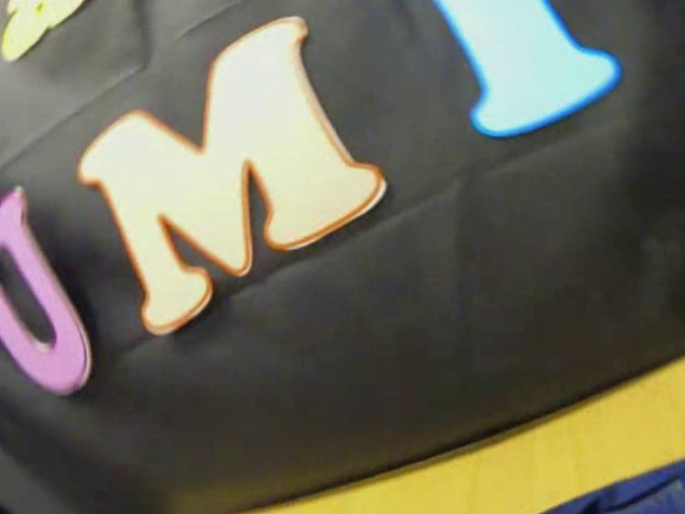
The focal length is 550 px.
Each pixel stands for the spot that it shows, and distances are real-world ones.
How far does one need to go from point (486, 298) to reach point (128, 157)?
1.665ft

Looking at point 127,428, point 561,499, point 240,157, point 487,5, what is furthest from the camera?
point 127,428

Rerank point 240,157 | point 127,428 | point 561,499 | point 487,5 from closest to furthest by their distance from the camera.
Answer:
point 561,499 → point 487,5 → point 240,157 → point 127,428

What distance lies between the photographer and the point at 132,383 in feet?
2.45

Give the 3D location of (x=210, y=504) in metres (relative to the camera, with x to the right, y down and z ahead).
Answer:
(-0.267, 0.451, 0.812)

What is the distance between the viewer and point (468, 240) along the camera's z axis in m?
0.56

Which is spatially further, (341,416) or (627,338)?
(341,416)

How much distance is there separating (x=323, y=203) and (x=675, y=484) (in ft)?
1.58

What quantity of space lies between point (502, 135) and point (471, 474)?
44.8 centimetres

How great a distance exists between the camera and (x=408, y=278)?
0.59 metres

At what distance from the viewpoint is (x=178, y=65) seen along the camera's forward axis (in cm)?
62.9

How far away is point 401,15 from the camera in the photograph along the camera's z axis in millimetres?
553

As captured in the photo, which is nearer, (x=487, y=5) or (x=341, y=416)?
(x=487, y=5)

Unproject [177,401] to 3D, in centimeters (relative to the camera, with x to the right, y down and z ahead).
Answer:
(-25.6, 22.0, 73.0)

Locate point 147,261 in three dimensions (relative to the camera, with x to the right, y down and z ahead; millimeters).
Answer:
(-268, 2, 684)

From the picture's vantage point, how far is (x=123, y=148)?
0.66 meters

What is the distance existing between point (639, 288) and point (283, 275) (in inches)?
16.35

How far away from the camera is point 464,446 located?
0.65 meters

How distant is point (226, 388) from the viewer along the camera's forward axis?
69.4 cm

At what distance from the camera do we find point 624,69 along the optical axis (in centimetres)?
48.9

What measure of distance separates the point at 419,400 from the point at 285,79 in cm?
46.1

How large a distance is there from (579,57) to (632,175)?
0.16 meters

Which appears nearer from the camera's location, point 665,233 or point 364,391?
point 665,233
